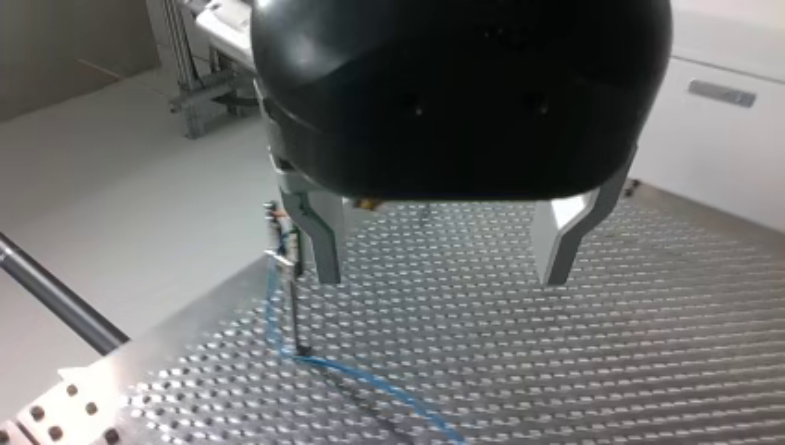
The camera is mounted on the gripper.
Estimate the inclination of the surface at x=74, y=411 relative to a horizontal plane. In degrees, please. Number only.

1

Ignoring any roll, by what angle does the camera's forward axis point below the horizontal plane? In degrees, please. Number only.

37

